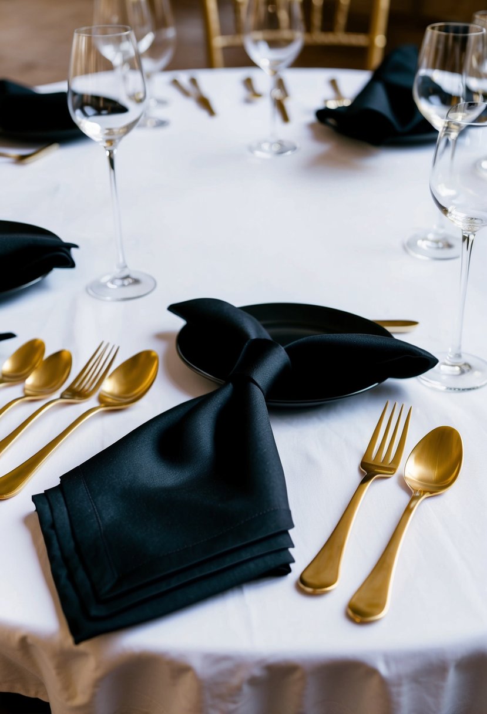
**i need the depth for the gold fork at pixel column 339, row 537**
74 cm

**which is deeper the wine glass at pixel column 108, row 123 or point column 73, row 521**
the wine glass at pixel column 108, row 123

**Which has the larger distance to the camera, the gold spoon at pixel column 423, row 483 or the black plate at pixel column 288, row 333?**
the black plate

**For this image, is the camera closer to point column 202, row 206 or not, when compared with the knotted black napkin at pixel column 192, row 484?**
no

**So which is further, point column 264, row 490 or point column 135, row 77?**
point column 135, row 77

